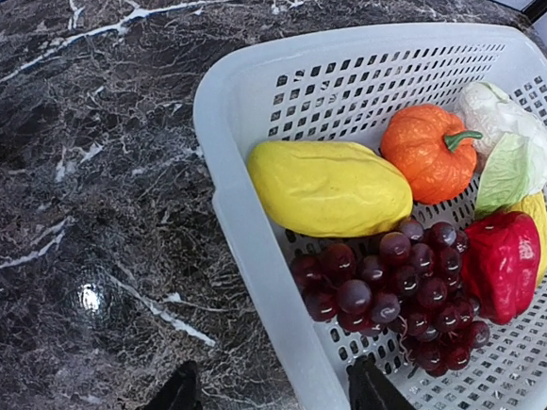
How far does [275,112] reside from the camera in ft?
0.586

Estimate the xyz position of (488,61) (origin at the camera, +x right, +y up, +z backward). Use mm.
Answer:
(207, 137, -242)

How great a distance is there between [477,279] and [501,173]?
8.4cm

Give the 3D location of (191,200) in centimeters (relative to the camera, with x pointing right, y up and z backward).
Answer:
(-5.7, 0.3, -22.3)

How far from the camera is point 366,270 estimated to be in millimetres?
186

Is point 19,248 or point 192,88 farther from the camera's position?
point 192,88

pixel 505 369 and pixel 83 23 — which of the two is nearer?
pixel 505 369

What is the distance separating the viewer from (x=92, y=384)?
0.576 ft

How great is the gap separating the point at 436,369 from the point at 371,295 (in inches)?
3.50

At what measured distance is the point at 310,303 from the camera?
0.184 meters

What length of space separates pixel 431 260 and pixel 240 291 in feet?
0.422

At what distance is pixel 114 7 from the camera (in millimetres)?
250

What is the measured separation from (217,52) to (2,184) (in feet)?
0.697

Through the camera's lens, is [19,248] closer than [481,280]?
Yes

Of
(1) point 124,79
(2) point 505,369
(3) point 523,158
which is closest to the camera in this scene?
(2) point 505,369

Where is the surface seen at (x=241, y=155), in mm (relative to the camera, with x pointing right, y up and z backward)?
(-18, 28, -180)

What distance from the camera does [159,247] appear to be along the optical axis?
0.211m

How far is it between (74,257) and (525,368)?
0.332 meters

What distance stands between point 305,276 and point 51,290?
0.176 meters

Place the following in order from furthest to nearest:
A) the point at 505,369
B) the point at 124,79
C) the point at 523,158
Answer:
the point at 124,79 > the point at 523,158 > the point at 505,369

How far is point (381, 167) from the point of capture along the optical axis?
0.639 feet

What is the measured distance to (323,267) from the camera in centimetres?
19.2

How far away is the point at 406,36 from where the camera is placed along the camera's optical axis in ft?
0.569
